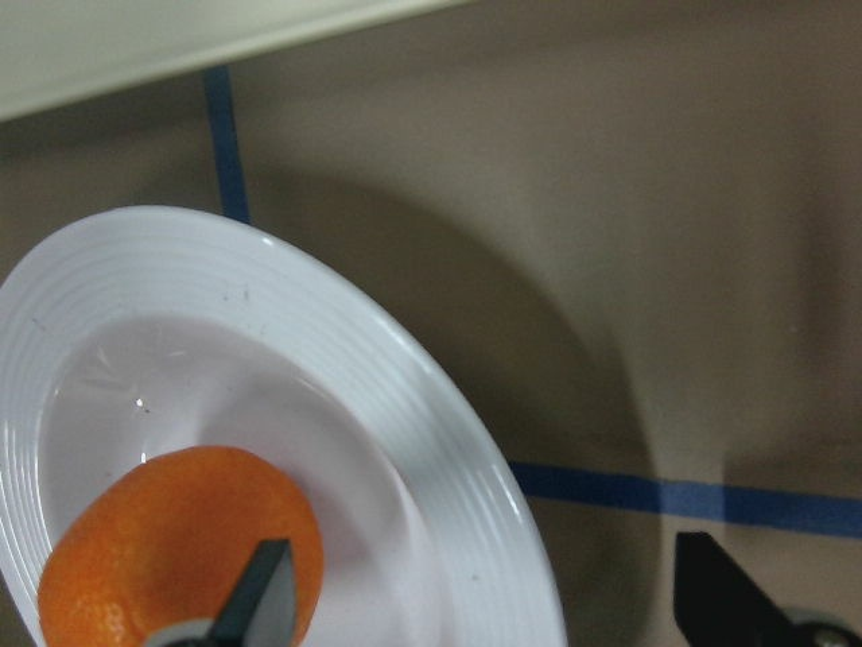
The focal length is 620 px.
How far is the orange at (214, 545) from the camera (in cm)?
16.1
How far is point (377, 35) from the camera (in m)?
0.159
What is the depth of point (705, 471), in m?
0.151
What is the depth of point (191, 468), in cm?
17.3
